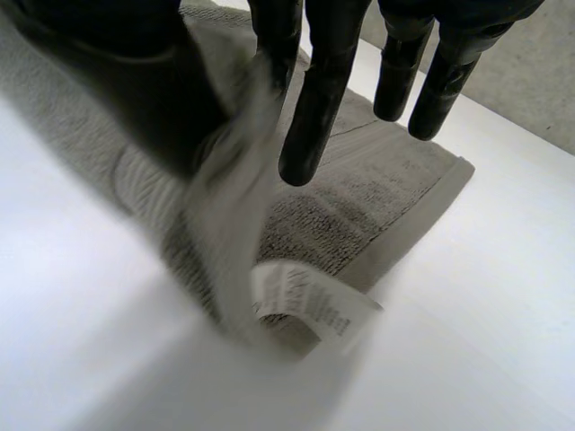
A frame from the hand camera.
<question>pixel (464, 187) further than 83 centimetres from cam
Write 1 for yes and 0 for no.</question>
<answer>0</answer>
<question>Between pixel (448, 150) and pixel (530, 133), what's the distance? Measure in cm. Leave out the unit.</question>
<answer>21.5</answer>
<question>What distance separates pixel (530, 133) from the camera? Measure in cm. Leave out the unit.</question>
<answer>57.8</answer>
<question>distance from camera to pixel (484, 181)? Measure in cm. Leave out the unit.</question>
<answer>44.8</answer>
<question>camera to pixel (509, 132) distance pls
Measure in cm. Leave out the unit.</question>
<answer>55.6</answer>
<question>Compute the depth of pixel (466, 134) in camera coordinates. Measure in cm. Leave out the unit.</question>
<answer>51.6</answer>
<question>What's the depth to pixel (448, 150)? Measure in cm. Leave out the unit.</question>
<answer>47.7</answer>
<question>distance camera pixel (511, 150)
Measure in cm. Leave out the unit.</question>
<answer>51.8</answer>
